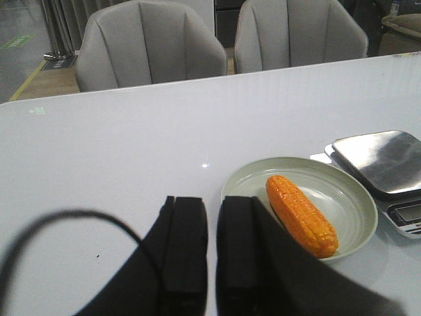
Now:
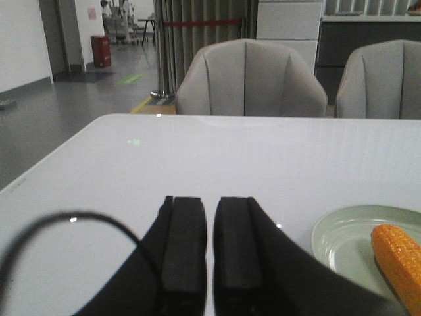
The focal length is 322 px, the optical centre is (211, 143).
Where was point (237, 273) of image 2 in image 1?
on the gripper
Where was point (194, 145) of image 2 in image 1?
[107, 126]
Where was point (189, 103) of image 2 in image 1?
[92, 74]
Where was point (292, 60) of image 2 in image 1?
[188, 18]
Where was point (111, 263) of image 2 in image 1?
[51, 263]
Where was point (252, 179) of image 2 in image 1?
[168, 151]
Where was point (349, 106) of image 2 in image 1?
[246, 57]
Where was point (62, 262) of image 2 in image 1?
out of view
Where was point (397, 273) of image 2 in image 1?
[284, 213]
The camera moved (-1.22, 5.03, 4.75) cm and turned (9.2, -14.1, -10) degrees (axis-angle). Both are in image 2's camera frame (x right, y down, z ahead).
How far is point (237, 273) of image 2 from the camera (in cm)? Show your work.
Same point in image 1: it moves with the camera, so can't triangulate
Depth ≈ 8.1 cm
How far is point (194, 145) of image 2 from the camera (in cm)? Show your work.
Same point in image 1: (107, 126)
Lens distortion: small
Corrected for the turn = (107, 126) rotated by (-9.2, 14.1, 10) degrees = (189, 167)
Disparity in y = 167 - 145 = 22 px
Pixels from centre = 167 - 143 = 24 px
Depth = (focal length · move down - pixels from centre · move ahead) / disparity = (322 · 5.03 - 24 · 4.75) / 22 = (1619.66 - 114) / 22 = 1505.66 / 22 = 68.4 cm
